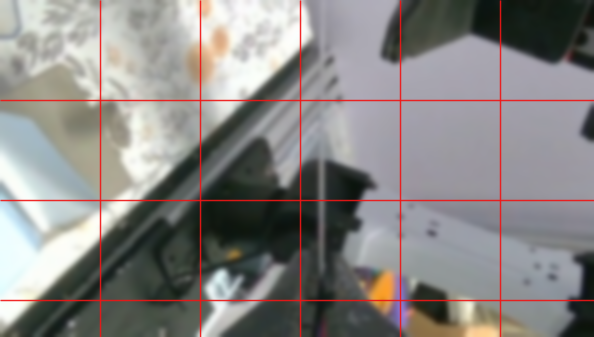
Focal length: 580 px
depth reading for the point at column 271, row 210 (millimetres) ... 540
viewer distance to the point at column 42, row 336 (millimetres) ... 410
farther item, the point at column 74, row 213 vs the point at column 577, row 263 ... point at column 577, row 263
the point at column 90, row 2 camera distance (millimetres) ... 438
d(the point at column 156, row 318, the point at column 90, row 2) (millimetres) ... 263
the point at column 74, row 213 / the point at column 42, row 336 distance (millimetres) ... 91
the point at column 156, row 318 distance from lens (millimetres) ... 505
